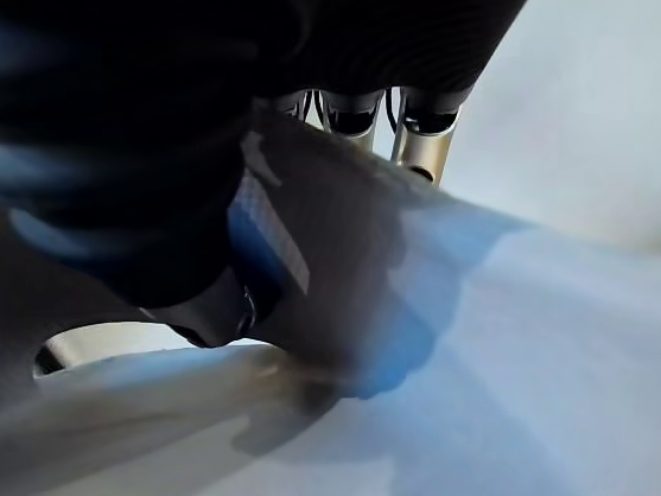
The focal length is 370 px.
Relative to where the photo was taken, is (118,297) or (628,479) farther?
(628,479)

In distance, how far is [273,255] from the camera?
105 mm

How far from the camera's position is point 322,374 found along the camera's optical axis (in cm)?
12.0

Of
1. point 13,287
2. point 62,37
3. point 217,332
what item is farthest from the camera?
point 217,332

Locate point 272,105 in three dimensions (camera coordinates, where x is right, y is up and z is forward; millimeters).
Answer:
(-17, 40, 107)

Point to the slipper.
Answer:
(342, 246)

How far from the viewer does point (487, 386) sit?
0.400 ft

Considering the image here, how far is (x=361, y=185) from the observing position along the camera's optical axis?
0.372ft

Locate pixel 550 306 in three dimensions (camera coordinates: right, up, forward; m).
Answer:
(0.074, -0.020, 0.131)

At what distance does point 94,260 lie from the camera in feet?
0.201

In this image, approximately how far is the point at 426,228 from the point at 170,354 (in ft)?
0.290

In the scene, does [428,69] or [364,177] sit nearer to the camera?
[428,69]

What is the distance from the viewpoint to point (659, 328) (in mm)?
130

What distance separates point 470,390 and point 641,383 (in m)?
0.057

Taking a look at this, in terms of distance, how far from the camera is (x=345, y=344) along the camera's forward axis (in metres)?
0.118

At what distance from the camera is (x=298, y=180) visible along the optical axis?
11.1 cm

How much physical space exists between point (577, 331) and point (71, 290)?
0.147 metres

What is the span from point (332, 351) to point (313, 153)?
2.42 inches
